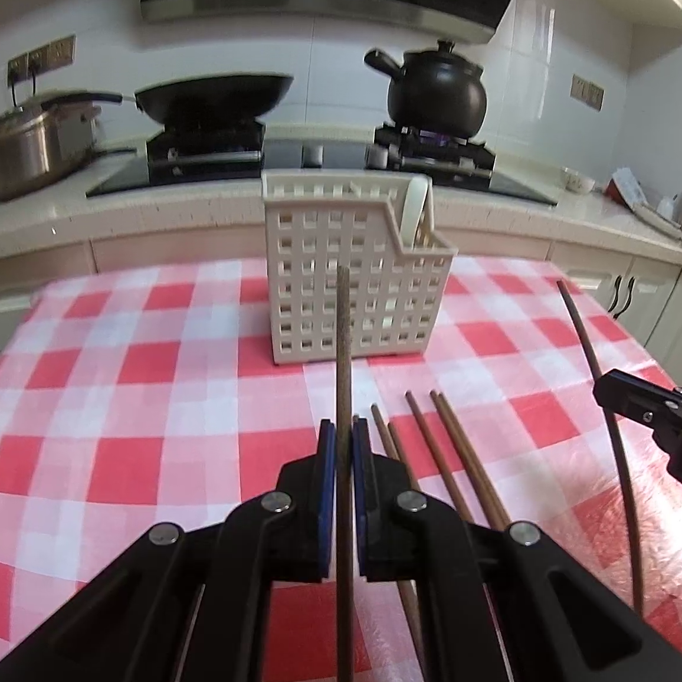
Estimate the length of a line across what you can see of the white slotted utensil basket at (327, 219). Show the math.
Actual size ≈ 16.2 cm
Edge pixels: (356, 172), (367, 356)
Apparent size = √((367 − 356)² + (356 − 172)²) = 184 px
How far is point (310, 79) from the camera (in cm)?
78.3
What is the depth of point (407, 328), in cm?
31.1
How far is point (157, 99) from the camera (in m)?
0.452
